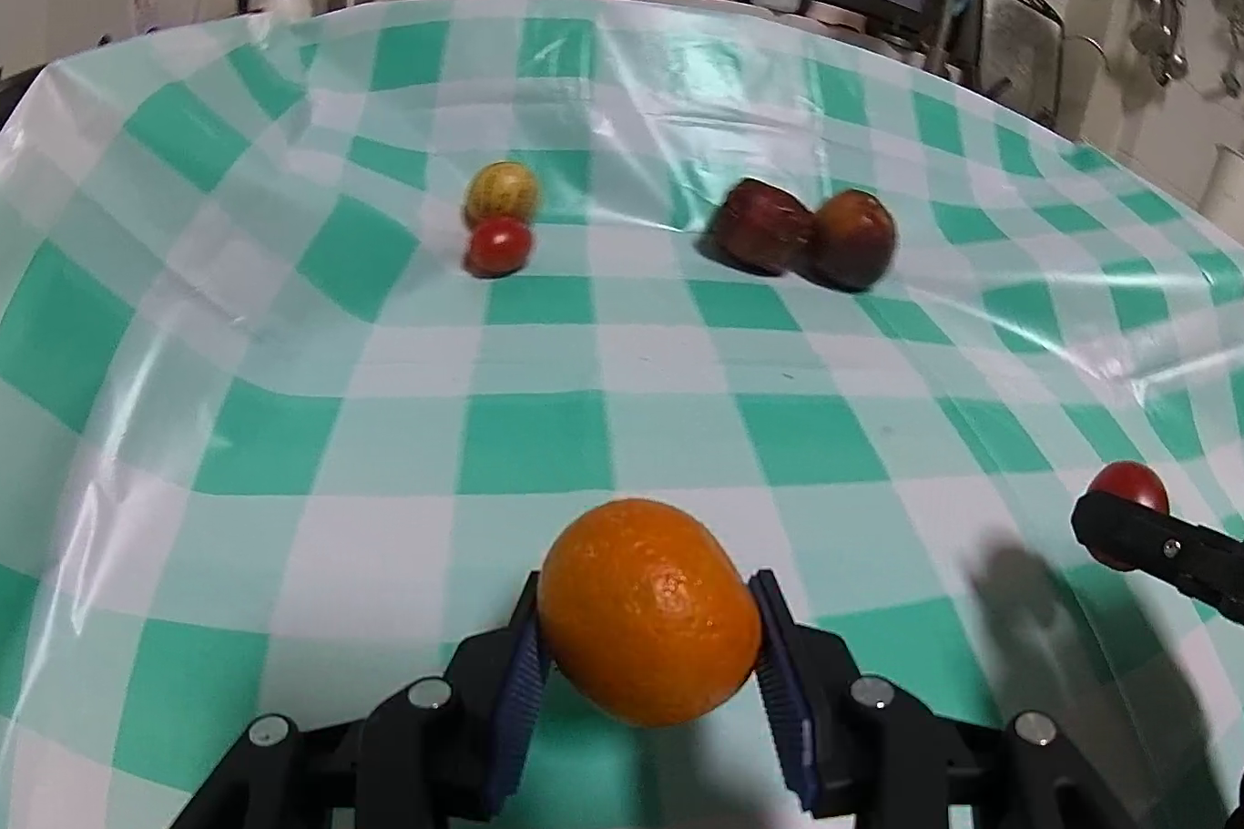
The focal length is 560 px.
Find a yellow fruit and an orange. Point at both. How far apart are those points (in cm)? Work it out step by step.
Yellow fruit: pixel (502, 189), depth ≈ 29.9 cm
Orange: pixel (648, 616), depth ≈ 8.8 cm
Offset across the image ≈ 20.1 cm
Depth offset = 29.9 − 8.8 = 21.1 cm
Distance = √(offset across the image² + depth offset²) = √(20.1² + 21.1²) = 29.1 cm
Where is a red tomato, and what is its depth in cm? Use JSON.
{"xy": [502, 242], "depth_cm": 29.4}
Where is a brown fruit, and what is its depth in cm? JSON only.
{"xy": [851, 254], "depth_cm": 32.5}
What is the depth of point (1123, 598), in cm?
18.1
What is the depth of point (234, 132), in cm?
17.7
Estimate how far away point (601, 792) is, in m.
0.123
